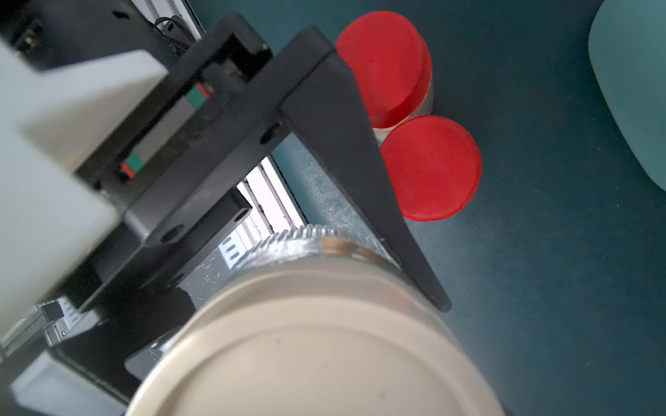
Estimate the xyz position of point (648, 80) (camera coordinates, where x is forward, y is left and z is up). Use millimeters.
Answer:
(274, -254, 96)

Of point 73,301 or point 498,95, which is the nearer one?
point 73,301

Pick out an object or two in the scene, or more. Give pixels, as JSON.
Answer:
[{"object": "lid", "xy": [316, 405]}]

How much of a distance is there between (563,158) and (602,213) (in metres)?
0.056

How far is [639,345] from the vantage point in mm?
292

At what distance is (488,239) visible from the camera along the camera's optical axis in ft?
1.065

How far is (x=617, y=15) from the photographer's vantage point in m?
0.280

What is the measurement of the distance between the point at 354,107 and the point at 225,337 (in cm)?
6.0

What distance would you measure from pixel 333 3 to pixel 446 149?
0.811 feet

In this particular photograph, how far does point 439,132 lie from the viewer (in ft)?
0.684

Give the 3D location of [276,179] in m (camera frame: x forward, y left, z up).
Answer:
(0.392, 0.072, 0.034)

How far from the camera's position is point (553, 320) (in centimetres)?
31.1

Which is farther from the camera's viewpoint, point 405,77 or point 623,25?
point 623,25

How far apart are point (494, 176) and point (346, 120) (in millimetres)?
281

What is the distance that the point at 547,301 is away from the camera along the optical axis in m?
0.312

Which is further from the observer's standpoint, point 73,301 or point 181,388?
point 73,301

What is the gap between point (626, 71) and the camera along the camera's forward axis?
0.282m

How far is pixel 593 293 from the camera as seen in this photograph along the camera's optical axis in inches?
11.82
